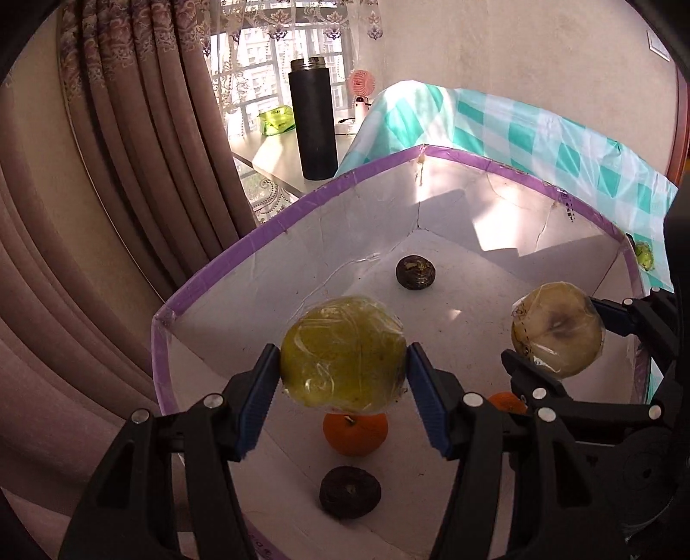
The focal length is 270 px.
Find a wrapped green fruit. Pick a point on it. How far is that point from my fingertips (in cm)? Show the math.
Where the fingertips would meet: at (343, 352), depth ≈ 13.1 cm
Wrapped green fruit: at (343, 358), depth ≈ 10.0 cm
Ahead = object depth - fingertip depth = 10.0 - 13.1 = -3.1 cm
Right of the fingertips ≈ 0.0 cm
Down from the fingertips ≈ -0.6 cm
Distance = √(ahead² + right² + down²) = √((-3.1)² + 0.0² + (-0.6)²) = 3.2 cm
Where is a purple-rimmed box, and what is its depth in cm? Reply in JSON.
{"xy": [207, 276], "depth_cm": 15.5}
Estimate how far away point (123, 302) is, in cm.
38.7
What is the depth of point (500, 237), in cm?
26.3
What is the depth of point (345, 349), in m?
0.102
